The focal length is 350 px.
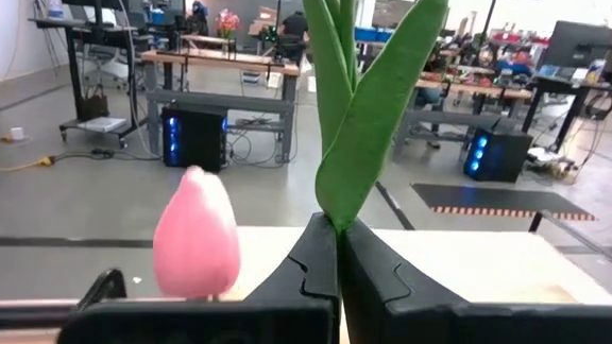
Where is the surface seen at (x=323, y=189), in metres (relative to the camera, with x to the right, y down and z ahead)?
(0.005, 0.005, 0.095)

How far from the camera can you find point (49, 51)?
4.76 meters

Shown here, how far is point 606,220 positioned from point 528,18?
2513 mm

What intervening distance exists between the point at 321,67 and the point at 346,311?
64 mm

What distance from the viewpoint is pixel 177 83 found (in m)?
3.28

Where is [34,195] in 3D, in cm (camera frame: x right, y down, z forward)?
(-169.8, 15.0, 214.0)

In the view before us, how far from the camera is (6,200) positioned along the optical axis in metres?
2.07

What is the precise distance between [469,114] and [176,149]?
8.753 ft

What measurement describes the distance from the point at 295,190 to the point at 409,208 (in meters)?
0.86

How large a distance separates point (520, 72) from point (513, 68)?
78 mm

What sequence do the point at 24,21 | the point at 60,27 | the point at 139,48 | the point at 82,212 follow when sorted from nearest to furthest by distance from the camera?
the point at 82,212, the point at 60,27, the point at 139,48, the point at 24,21

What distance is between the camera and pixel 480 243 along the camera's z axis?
1.316ft

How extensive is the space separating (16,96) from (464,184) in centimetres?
486.7

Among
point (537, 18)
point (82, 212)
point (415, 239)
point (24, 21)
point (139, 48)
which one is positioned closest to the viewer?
point (415, 239)

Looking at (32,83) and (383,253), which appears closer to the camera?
(383,253)

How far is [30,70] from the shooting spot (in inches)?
179.06

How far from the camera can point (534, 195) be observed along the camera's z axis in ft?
9.91

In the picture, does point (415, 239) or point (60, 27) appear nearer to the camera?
point (415, 239)

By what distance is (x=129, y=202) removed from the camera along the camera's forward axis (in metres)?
2.21

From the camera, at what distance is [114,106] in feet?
11.40

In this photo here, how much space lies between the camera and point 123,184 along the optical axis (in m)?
2.41

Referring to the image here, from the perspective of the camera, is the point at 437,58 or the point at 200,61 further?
the point at 437,58

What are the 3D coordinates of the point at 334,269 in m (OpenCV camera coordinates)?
(0.006, 0.020, 0.071)
